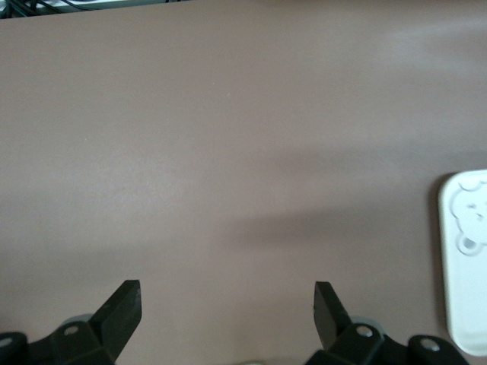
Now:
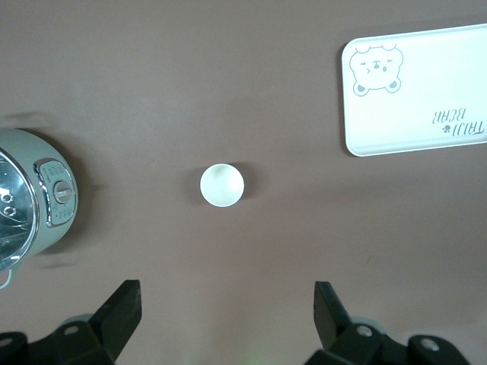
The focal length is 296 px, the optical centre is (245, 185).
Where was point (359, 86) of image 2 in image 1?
[466, 239]
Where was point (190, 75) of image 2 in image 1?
[199, 220]
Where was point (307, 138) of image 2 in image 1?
[384, 319]
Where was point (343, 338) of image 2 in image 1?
on the gripper
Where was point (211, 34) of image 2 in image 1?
[234, 159]
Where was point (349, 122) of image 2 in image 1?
[452, 294]
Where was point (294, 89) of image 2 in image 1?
[364, 243]
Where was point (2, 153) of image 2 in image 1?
out of view
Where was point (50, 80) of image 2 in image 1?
out of view
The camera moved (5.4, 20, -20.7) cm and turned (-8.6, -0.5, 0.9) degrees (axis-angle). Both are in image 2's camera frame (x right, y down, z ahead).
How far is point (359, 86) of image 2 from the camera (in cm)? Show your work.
Match in image 1: (466, 239)
Lens distortion: small
Corrected for the turn = (466, 239) rotated by (8.6, 0.5, -0.9) degrees = (467, 191)
Disparity in x = 467 - 359 = 108 px
Pixels from centre = 467 - 245 = 222 px
Depth = (focal length * move right - pixels from centre * move ahead) / disparity = (296 * 5.4 - 222 * (-20.7)) / 108 = (1598.4 - (-4595.4)) / 108 = 6193.8 / 108 = 57.4 cm
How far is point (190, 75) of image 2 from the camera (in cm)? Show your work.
Match in image 1: (199, 220)
Lens distortion: small
Corrected for the turn = (199, 220) rotated by (8.6, 0.5, -0.9) degrees = (202, 176)
Disparity in y = 176 - 75 = 101 px
Pixels from centre = 176 - 185 = -9 px
Depth = (focal length * move down - pixels from centre * move ahead) / disparity = (296 * 20 - (-9) * (-20.7)) / 101 = (5920 - 186.3) / 101 = 5733.7 / 101 = 56.8 cm
